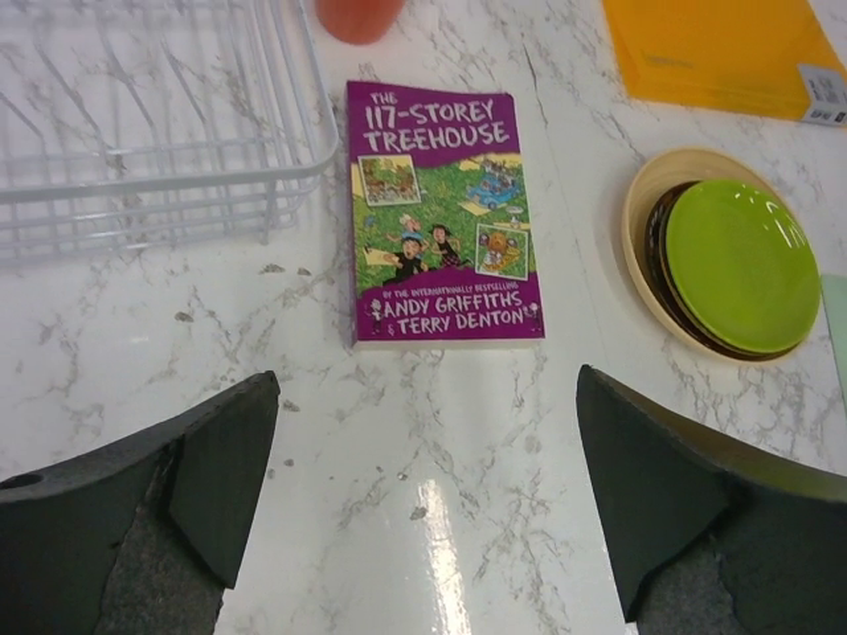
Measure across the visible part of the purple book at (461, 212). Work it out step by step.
Actual size ≈ 12.8 cm
Endpoints: (353, 216), (529, 211)
Apparent size = √((529 − 353)² + (216 − 211)²) = 176 px
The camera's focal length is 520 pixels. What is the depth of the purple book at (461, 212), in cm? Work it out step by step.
Depth = focal length × actual size ÷ apparent size = 520 × 12.8 ÷ 176 = 37.8 cm
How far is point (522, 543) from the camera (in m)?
0.337
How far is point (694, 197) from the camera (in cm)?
42.7
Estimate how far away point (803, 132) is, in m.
0.555
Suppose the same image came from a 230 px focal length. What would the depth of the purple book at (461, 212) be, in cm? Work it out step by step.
Depth = focal length × actual size ÷ apparent size = 230 × 12.8 ÷ 176 = 16.7 cm
